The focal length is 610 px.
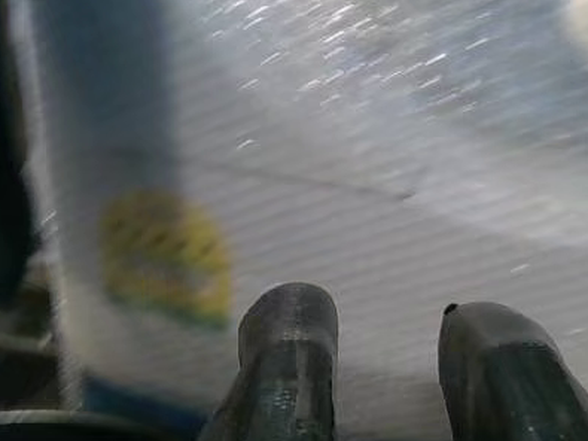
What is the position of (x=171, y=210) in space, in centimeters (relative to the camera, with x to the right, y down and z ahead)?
(-6.4, -0.5, 32.3)

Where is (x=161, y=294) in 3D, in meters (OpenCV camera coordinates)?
(-0.075, 0.042, 0.346)

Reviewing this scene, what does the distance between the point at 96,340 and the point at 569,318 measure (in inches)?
11.01

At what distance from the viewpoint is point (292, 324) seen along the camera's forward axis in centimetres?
7.8

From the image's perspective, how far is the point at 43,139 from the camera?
0.336 metres

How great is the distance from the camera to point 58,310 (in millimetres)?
404

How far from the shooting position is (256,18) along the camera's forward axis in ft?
0.926

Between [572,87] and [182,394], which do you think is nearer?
[572,87]

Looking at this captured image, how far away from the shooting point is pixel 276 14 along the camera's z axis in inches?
11.05

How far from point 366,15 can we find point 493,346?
228 mm

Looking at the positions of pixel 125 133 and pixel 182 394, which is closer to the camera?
pixel 125 133

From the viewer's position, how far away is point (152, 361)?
36.9 centimetres

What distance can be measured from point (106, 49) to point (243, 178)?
0.089 metres

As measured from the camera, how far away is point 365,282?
0.307 metres

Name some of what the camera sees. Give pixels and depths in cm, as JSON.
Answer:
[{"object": "yellow sticker", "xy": [165, 255], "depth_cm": 33.5}]

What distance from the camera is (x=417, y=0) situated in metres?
0.268

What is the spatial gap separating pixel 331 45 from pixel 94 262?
7.21 inches

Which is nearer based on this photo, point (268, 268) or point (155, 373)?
point (268, 268)
